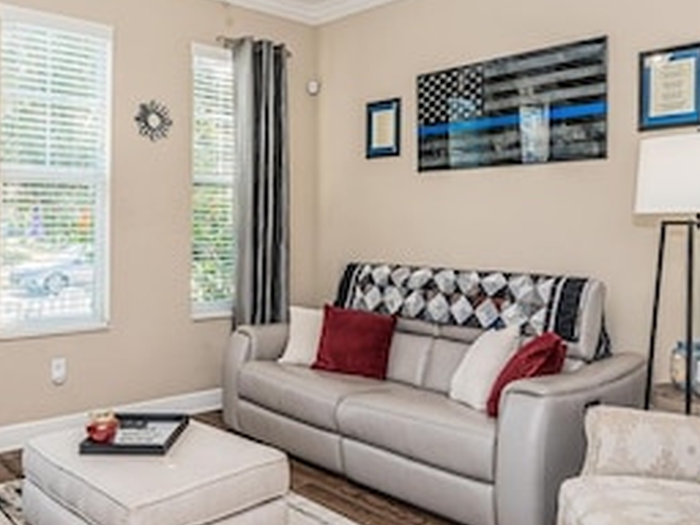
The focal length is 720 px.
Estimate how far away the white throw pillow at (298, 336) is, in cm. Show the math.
Endpoints: (308, 307), (296, 365)
Real size ~ 35.1 cm
Apparent size = sqrt((308 - 296)**2 + (365 - 307)**2) = 59 px
Distance from the camera = focal length * real size / apparent size = 720 * 35.1 / 59 = 428.3 cm
